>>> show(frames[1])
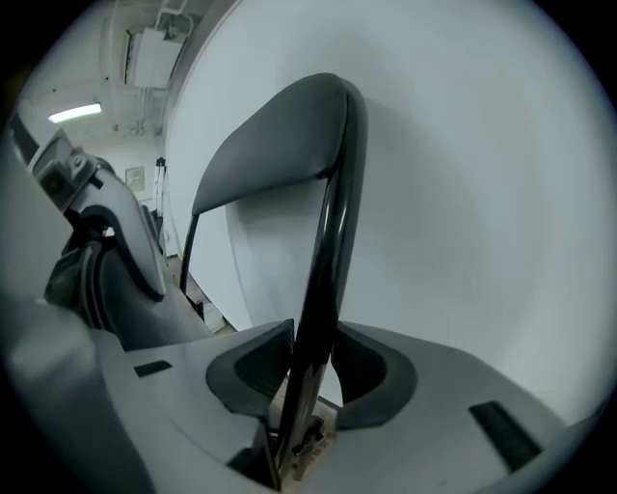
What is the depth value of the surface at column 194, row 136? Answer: 18.2in.
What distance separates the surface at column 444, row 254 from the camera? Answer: 5.9in.
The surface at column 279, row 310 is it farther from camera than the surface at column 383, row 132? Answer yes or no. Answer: Yes.
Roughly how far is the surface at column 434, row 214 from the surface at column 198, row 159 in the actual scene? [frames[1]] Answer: 30.5in.
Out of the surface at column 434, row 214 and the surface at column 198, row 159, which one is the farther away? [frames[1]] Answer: The surface at column 198, row 159.
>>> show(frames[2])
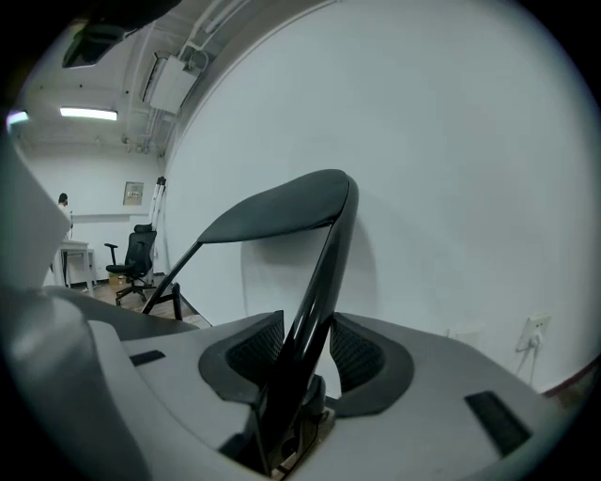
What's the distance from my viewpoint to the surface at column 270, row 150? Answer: 14.5in.
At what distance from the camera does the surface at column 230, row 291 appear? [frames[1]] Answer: 24.1in.
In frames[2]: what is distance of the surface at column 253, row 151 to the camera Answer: 16.2in.
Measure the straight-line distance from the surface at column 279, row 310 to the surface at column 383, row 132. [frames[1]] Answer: 18.1in.
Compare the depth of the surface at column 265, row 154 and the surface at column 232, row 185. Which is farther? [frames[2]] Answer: The surface at column 232, row 185.
